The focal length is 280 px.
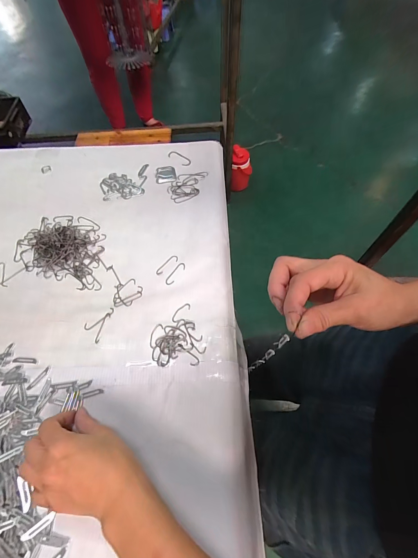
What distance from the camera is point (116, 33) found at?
34.91 inches

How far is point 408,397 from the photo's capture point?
306 millimetres

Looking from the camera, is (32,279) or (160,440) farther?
(32,279)

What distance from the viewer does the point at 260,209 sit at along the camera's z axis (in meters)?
1.568

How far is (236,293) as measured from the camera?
1.176m

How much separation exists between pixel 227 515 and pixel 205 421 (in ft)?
0.289

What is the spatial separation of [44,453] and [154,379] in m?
0.128

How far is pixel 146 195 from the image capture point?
1.597 feet

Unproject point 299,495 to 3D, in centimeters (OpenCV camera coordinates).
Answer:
(11.0, 26.4, 33.5)

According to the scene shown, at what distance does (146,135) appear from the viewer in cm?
78.1

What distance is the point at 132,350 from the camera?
0.361 metres

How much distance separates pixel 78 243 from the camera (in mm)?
426

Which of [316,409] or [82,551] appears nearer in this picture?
[82,551]

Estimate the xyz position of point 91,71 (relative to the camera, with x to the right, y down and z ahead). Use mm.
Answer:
(-471, -834, 1108)

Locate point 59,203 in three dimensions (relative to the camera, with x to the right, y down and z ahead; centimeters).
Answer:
(-25.4, -12.8, 46.9)

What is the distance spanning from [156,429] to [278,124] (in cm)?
213.5

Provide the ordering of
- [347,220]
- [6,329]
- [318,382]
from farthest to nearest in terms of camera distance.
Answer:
[347,220], [318,382], [6,329]

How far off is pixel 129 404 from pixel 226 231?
290 mm

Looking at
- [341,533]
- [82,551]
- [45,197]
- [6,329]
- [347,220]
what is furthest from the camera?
[347,220]

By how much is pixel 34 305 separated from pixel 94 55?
3.551 ft

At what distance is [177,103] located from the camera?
1.791 meters

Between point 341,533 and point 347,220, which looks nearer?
point 341,533

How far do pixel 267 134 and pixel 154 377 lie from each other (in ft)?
6.294
